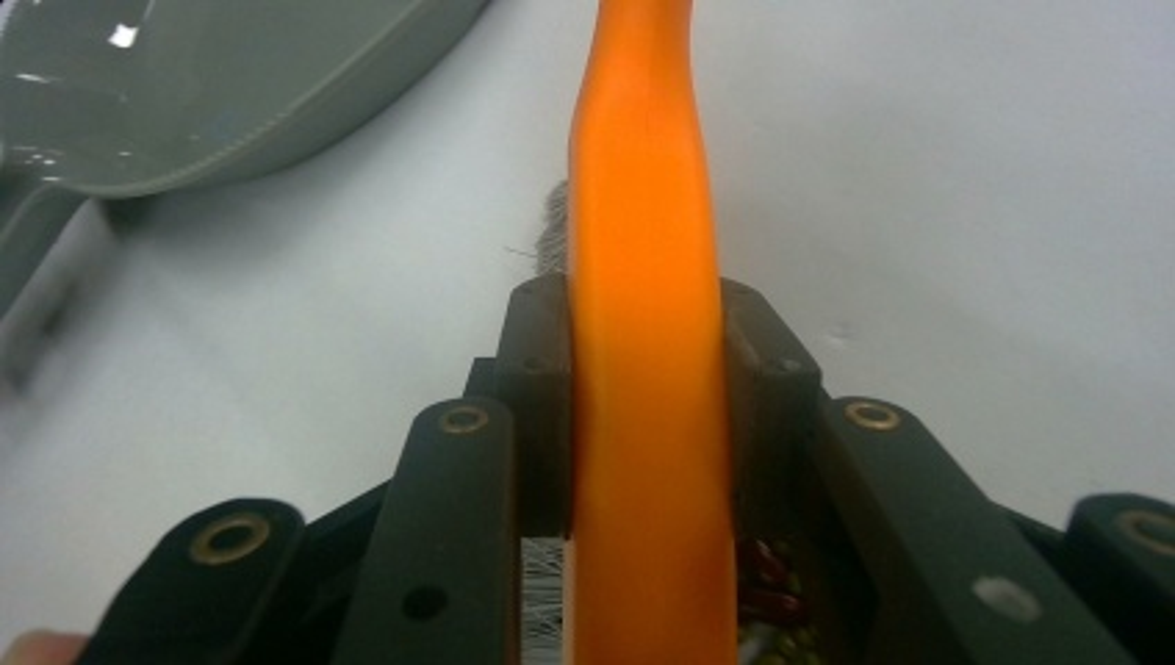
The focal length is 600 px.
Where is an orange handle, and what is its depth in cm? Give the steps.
Location: (644, 278)
Edge pixels: (575, 332), (721, 332)
Size in pixels = 721 - 575 = 146 px
Actual size ≈ 2.0 cm
Depth = focal length · actual size / size in pixels = 600 · 2.0 / 146 = 8.2 cm
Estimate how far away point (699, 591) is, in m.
0.076
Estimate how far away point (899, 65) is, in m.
0.145
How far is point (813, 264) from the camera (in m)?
0.138
